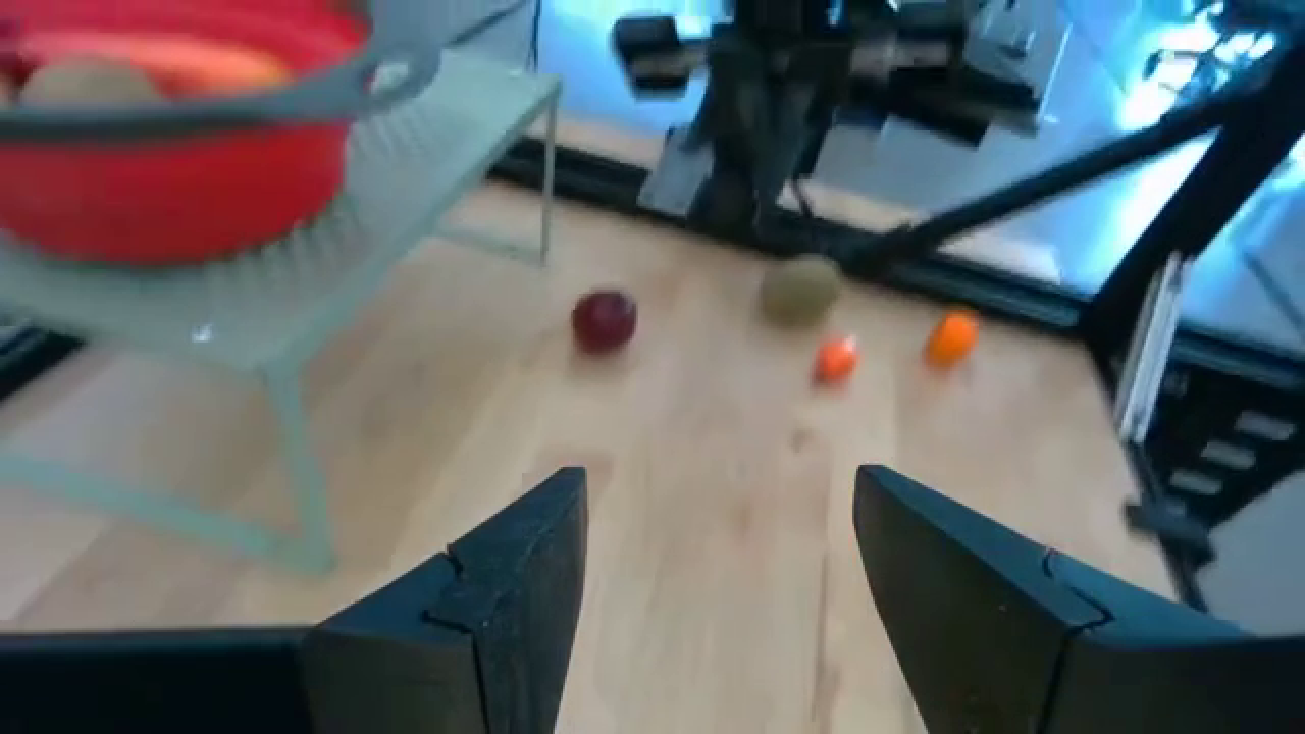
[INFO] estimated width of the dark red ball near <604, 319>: 0.047 m
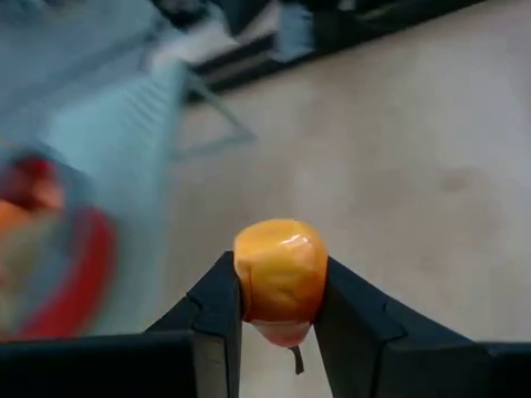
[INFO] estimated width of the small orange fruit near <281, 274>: 0.020 m
